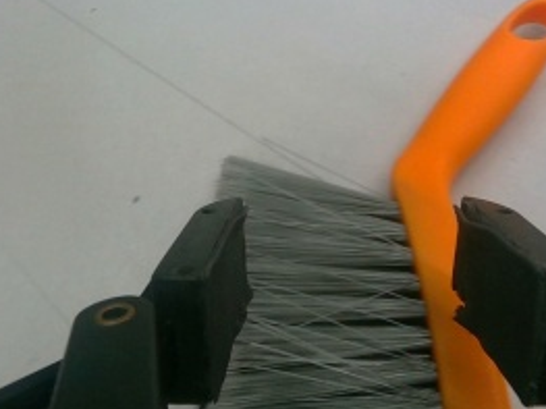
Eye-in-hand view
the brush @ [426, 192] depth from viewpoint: 14.2 cm
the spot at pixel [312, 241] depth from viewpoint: 14.4 cm
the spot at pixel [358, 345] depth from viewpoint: 11.7 cm
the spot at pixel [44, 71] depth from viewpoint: 22.2 cm
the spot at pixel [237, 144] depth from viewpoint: 18.0 cm
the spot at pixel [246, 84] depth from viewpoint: 19.5 cm
